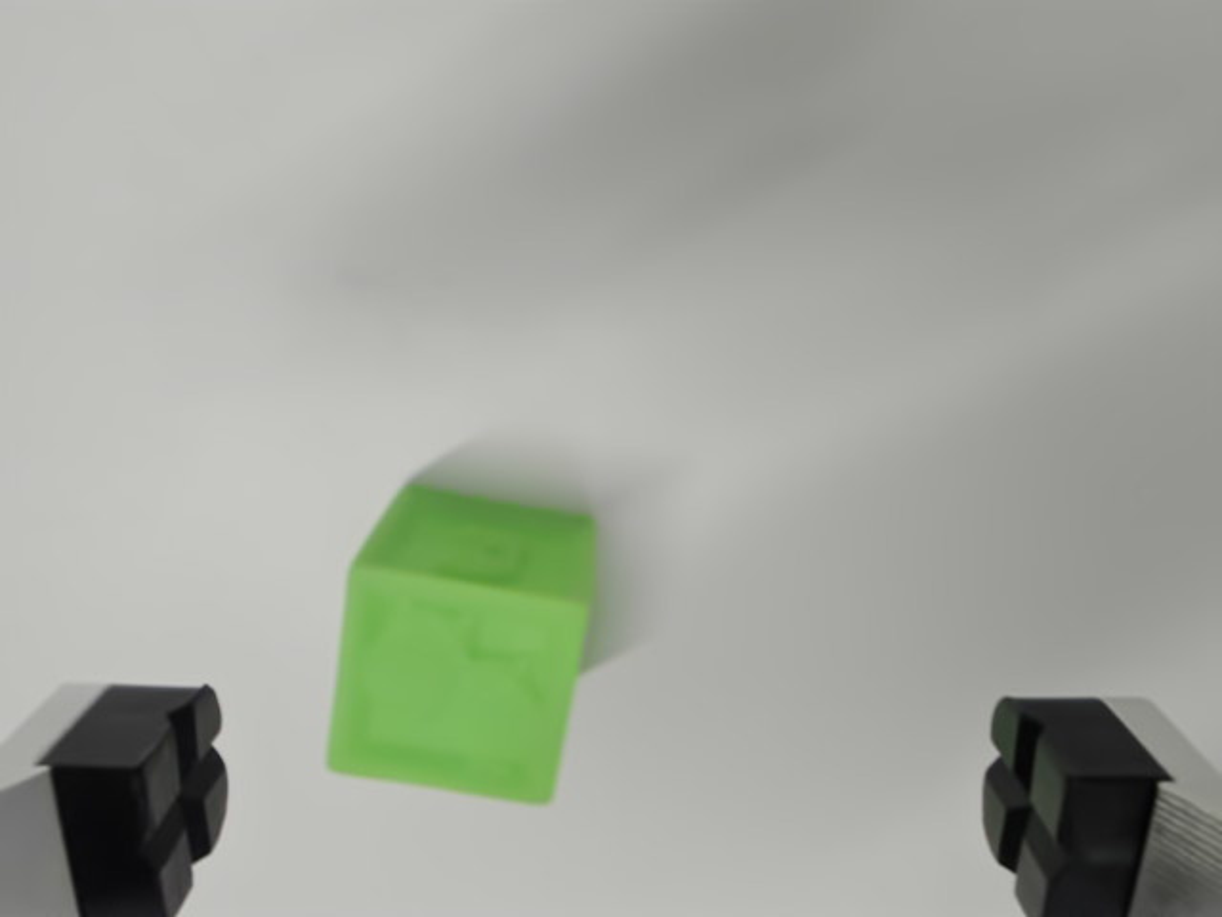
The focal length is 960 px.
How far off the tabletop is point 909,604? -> 0.0cm.
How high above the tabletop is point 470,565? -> 4.2cm.
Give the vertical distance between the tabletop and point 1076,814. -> 17.5cm.
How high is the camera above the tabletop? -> 25.2cm.
